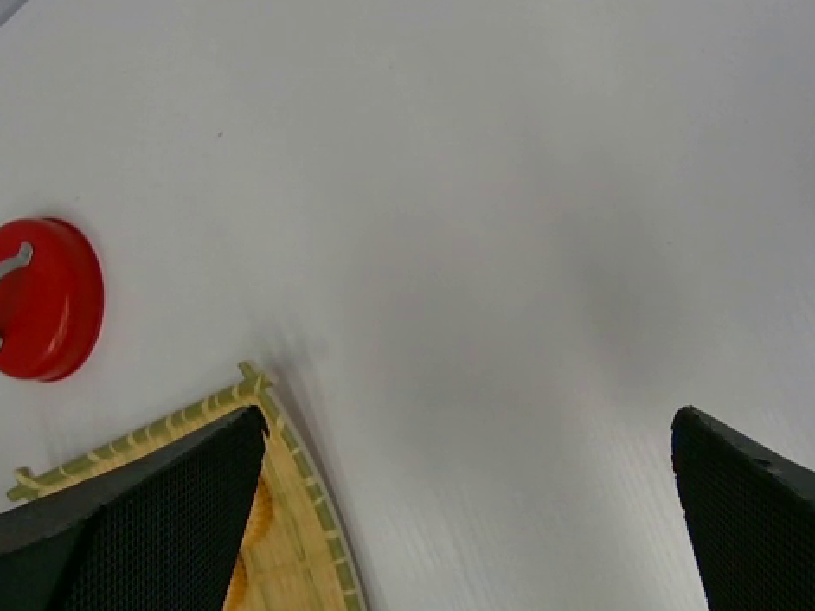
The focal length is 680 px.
fingers to the lid how far
0.393 meters
